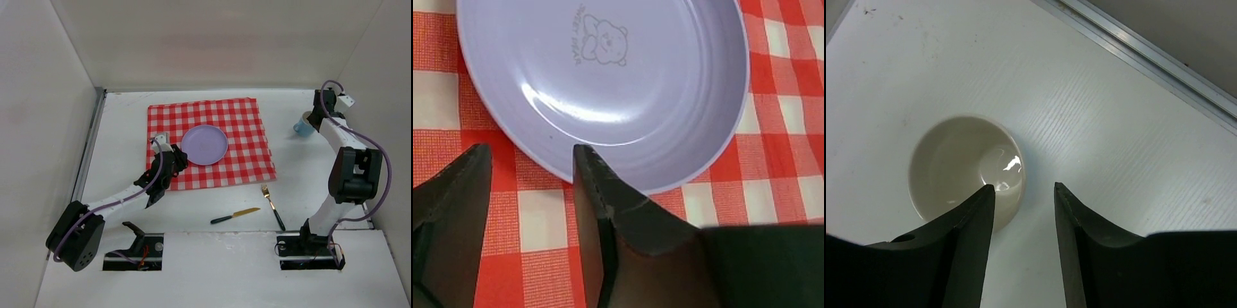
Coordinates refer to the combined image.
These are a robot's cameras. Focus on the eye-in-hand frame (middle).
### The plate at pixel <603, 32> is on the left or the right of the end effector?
Right.

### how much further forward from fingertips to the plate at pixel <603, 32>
13.2 centimeters.

